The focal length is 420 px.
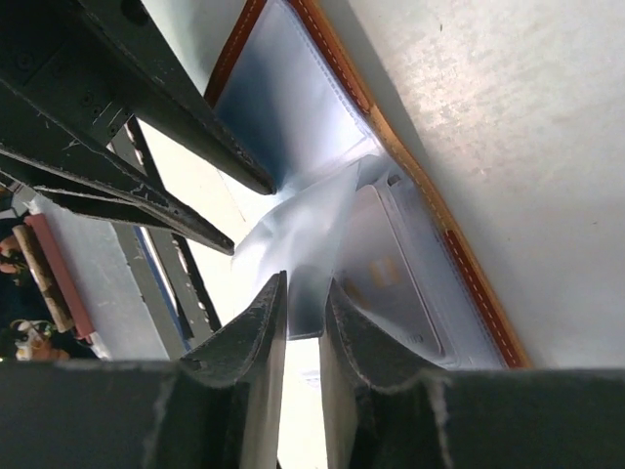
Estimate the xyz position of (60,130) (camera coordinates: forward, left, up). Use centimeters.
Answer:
(12.6, 7.7, 3.2)

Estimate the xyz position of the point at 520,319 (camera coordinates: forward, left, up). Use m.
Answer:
(0.123, -0.061, -0.025)

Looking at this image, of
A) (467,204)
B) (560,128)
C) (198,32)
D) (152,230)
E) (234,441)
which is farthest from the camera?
(152,230)

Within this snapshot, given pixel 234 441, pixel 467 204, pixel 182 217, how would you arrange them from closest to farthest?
pixel 234 441 → pixel 467 204 → pixel 182 217

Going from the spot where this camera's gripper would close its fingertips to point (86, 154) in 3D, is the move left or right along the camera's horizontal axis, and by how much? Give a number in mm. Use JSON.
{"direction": "left", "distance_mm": 67}

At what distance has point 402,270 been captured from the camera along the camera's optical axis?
0.411 ft

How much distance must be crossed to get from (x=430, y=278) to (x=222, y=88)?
117 mm

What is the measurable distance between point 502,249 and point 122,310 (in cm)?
44.7

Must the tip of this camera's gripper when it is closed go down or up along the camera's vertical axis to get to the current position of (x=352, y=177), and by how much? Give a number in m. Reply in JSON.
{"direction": "up", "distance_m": 0.035}

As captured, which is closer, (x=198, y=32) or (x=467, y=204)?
(x=467, y=204)

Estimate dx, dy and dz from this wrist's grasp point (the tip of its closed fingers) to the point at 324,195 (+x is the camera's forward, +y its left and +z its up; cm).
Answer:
(-0.4, -0.8, 3.0)

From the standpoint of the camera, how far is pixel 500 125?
10.8 centimetres

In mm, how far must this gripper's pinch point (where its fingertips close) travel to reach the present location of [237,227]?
85

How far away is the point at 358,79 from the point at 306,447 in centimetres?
22.3

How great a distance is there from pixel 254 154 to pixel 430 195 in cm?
8.2

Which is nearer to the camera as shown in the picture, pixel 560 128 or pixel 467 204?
pixel 560 128

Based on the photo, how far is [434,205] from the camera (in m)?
0.13

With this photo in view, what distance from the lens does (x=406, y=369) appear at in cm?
7.1

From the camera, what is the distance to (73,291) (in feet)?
2.11

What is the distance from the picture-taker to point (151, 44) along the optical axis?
138 millimetres

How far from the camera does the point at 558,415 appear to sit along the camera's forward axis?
3.1 cm

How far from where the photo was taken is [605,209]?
0.10 metres

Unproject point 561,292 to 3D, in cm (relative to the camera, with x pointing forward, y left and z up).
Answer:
(11.2, -6.6, -1.5)

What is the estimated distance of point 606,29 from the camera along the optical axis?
86 millimetres

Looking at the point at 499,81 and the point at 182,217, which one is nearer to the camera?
the point at 499,81

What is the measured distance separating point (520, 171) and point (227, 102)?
12.0 centimetres

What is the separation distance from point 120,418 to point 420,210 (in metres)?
0.11
